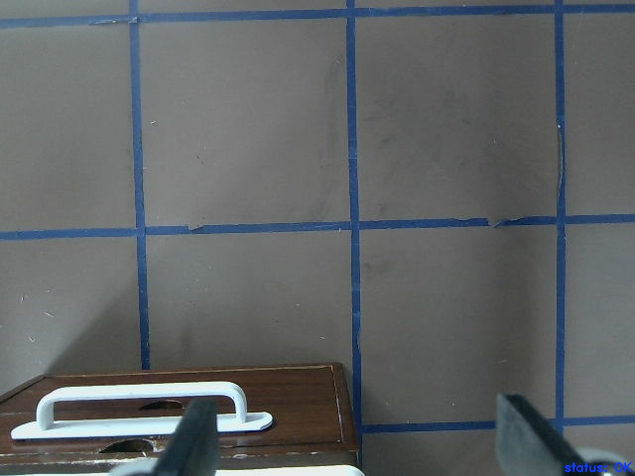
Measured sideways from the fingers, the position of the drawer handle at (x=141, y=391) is 0.156 m to the left.
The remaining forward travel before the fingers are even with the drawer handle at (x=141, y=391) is 0.198 m.
